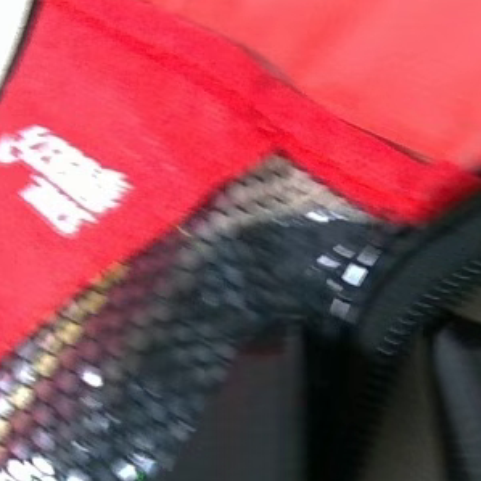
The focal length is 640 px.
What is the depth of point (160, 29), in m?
0.13
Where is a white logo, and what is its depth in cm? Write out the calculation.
Position in the image: (73, 189)
Endpoints: (29, 204), (78, 151)
Apparent span = sqrt((78 - 29)^2 + (204 - 151)^2) = 72 px
Physical span: about 1.5 cm
Depth = focal length * physical span / apparent span = 640 * 1.5 / 72 = 13.3 cm
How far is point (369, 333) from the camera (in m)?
0.09
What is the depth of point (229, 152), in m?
0.11
